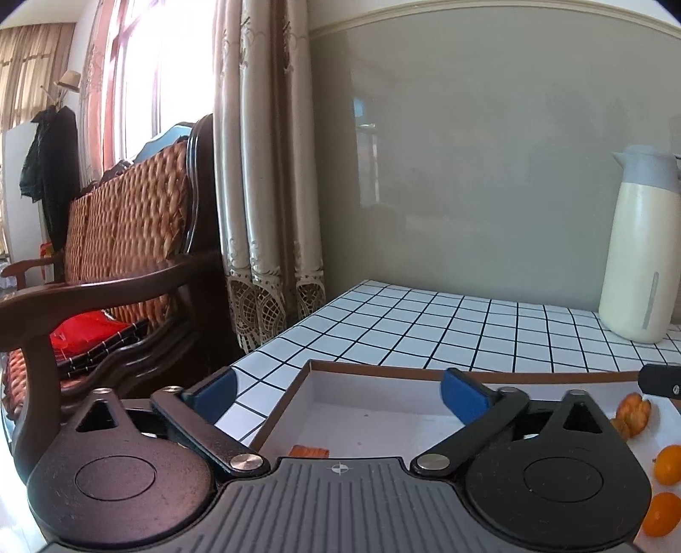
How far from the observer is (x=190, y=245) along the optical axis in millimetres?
628

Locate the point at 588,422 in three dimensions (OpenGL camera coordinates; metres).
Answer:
(0.075, -0.039, -0.068)

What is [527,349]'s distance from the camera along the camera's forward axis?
0.328 m

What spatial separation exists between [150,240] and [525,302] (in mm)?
838

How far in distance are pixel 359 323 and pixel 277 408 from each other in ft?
0.782

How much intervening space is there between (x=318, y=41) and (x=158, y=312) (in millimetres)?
712

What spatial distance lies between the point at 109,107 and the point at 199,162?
1376mm

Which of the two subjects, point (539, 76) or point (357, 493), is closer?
point (357, 493)

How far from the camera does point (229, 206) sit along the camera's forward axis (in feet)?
1.801

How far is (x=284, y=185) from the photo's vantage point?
0.557 meters

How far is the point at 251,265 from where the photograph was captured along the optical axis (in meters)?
0.565

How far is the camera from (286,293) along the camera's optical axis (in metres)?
0.602

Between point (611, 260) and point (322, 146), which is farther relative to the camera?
point (322, 146)

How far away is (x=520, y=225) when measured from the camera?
0.453 meters

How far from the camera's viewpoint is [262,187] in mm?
525

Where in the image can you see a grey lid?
(647, 169)

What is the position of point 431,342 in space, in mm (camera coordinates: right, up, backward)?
(109, -59, -369)

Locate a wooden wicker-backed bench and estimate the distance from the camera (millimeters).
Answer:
(107, 264), 891 millimeters

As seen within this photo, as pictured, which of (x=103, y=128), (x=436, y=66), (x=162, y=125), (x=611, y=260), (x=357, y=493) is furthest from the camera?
(x=103, y=128)
